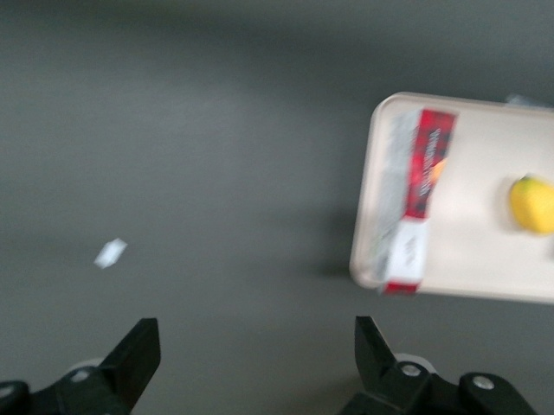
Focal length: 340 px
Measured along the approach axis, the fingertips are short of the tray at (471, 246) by 317 millimetres.
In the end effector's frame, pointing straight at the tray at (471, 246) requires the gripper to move down.
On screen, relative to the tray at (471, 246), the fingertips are lower.
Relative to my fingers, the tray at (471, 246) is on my right.
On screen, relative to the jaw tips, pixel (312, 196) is higher.
